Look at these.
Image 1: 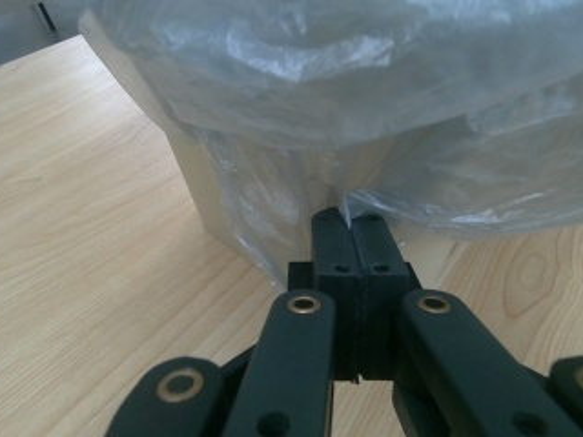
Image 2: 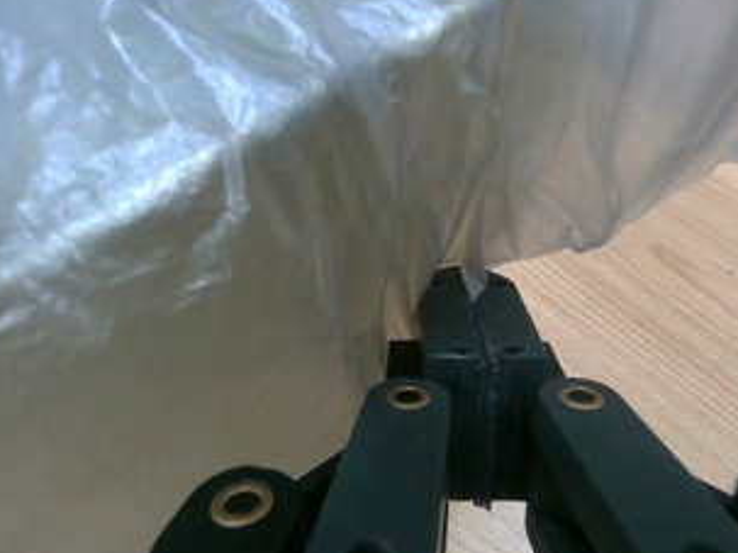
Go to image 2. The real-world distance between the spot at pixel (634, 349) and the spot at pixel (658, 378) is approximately 13 millimeters.
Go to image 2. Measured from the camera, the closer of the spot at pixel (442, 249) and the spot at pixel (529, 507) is the spot at pixel (529, 507).
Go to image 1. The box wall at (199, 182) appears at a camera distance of 195 millimeters.
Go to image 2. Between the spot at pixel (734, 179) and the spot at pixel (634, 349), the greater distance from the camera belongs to the spot at pixel (734, 179).
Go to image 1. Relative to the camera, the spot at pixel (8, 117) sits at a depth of 319 millimeters.
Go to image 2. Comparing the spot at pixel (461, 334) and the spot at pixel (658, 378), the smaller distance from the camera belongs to the spot at pixel (461, 334).
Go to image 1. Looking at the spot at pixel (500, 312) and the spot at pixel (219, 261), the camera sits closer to the spot at pixel (500, 312).
